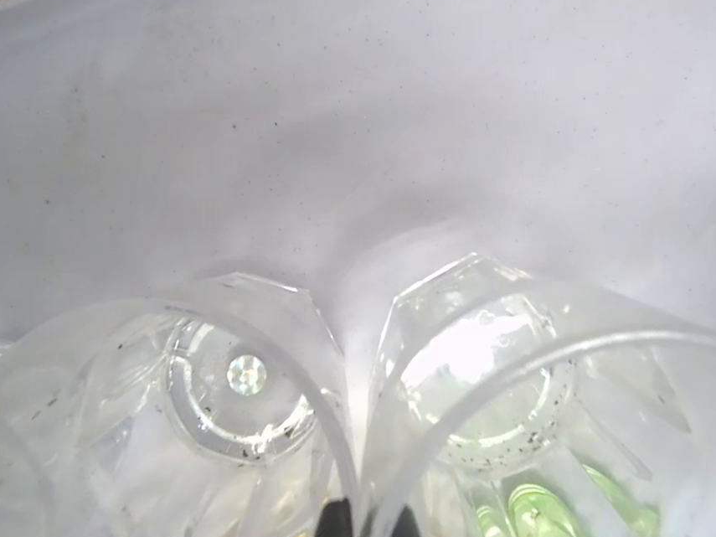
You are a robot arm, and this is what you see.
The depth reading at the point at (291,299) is 0.202 m.
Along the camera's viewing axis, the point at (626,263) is 0.197 m out.
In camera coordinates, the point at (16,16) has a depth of 0.187 m.
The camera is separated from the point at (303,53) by 0.191 m.
